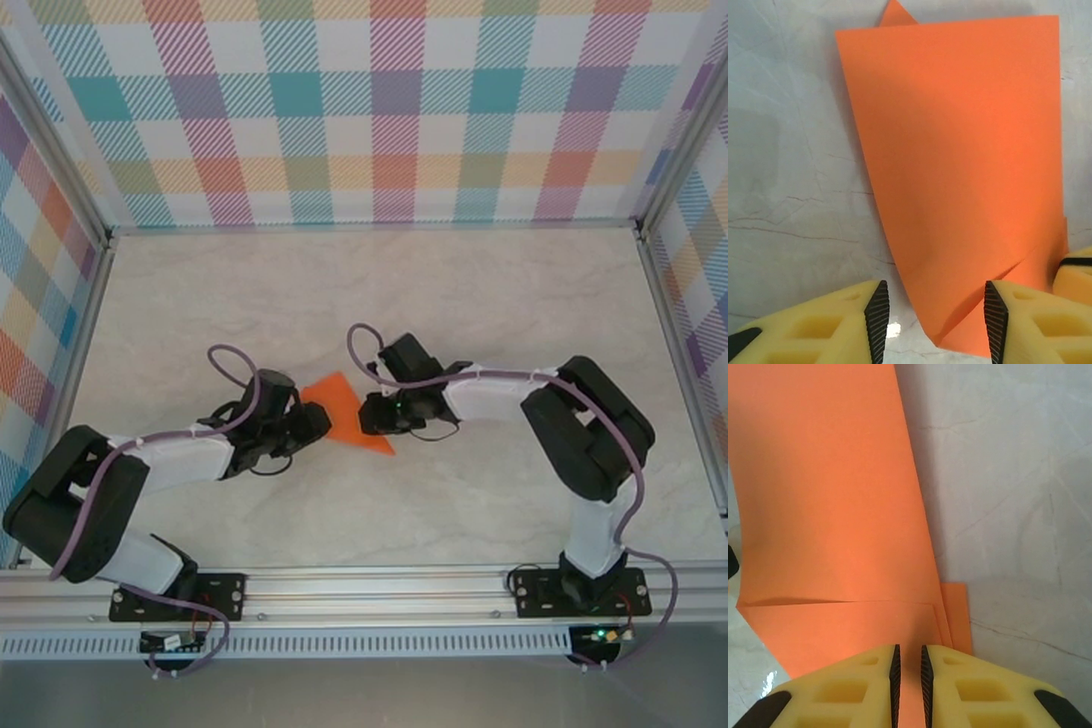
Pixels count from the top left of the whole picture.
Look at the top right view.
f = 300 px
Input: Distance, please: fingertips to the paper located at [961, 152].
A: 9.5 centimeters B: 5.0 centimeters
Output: B
